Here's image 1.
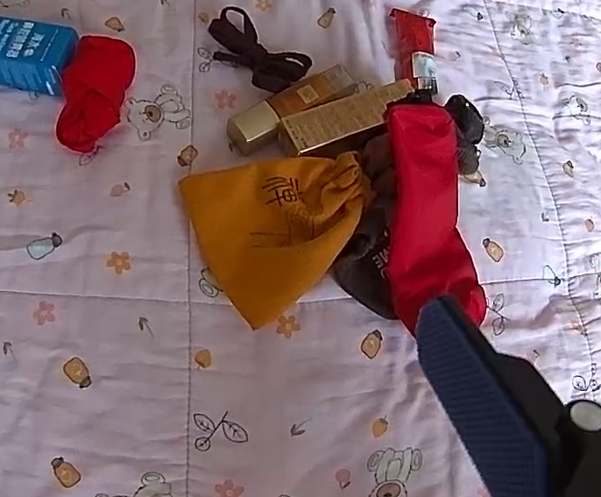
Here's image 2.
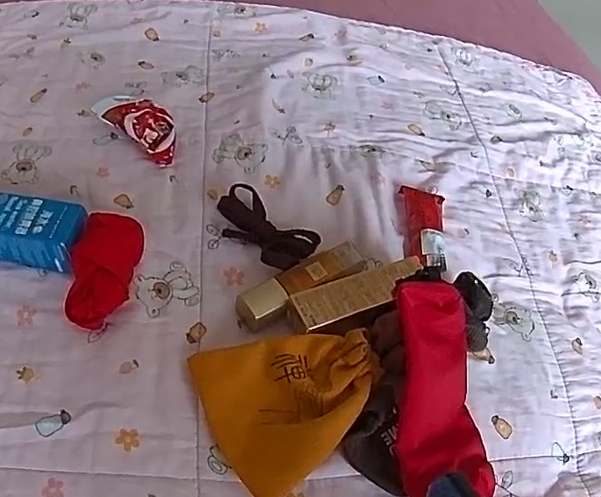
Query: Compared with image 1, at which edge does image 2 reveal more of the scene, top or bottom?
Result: Top
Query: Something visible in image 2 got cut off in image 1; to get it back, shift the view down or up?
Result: Up
